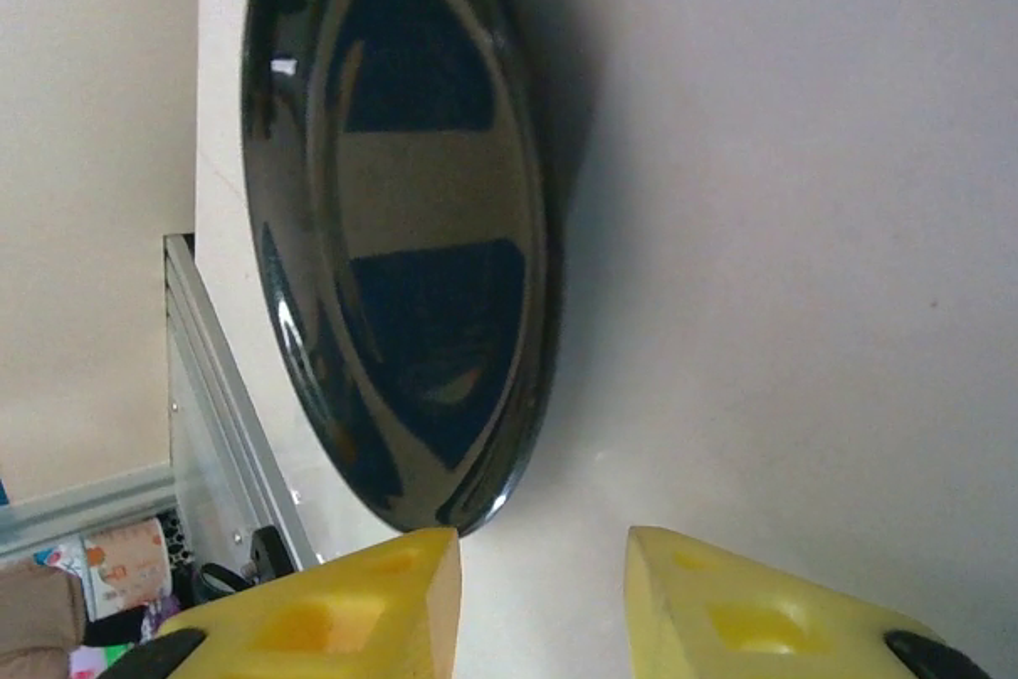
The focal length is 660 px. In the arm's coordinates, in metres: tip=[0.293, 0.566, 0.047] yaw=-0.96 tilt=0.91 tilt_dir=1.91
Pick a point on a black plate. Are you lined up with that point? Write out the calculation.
Black plate: pixel (405, 222)
Spot straight below the gripper: (665, 500)
Offset right in the picture ~ -0.070 m
Offset up in the picture ~ 0.042 m
Picture right, in the arm's axes = (cos(yaw), sin(yaw)) = (cos(-0.96), sin(-0.96)) = (0.574, -0.819)
Picture up, in the arm's axes = (-sin(yaw), cos(yaw)) = (0.819, 0.574)
Move = offset right * picture right + offset up * picture up = -0.070 * (0.574, -0.819) + 0.042 * (0.819, 0.574) = (-0.006, 0.081) m
Goal = tip + move = (0.293, 0.566) + (-0.006, 0.081) = (0.287, 0.647) m
Length of the move = sqrt((-0.006)**2 + 0.081**2) = 0.081 m
Lined up (within 0.02 m)? 0.081 >= 0.02, so no
